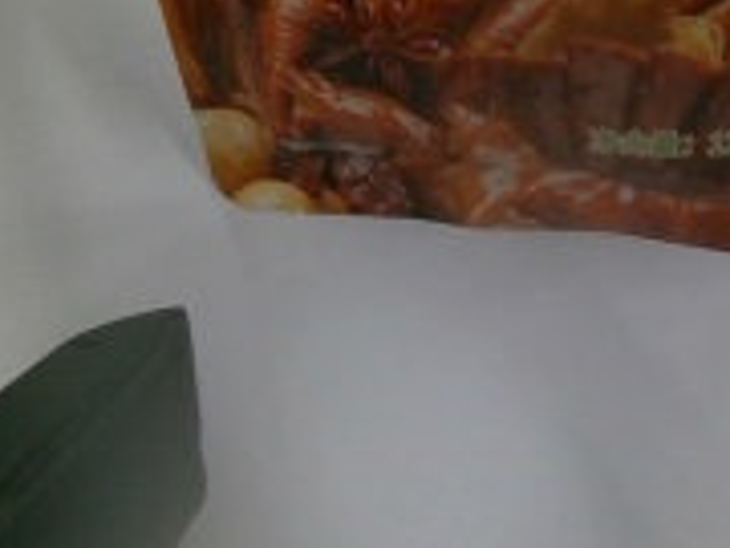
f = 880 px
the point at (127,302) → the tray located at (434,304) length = can't see any tray
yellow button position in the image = no yellow button in this image
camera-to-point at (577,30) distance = 174 millimeters
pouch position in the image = (533,26)
